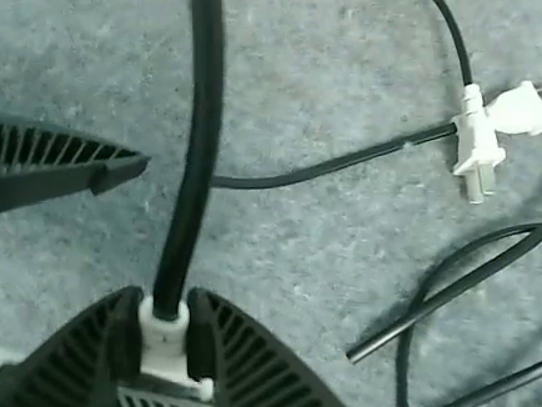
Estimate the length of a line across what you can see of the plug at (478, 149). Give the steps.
Actual size ≈ 5.4 cm
Opposite edges: (478, 203), (480, 89)
Apparent size = √((480 - 478)² + (203 - 89)²) = 114 px
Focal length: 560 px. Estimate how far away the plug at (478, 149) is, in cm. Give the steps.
Depth = focal length × actual size / apparent size = 560 × 5.4 / 114 = 26.5 cm
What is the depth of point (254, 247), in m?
0.251
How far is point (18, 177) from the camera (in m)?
0.145
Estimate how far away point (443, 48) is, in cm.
28.1
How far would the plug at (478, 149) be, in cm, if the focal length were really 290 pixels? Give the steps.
Depth = focal length × actual size / apparent size = 290 × 5.4 / 114 = 13.7 cm
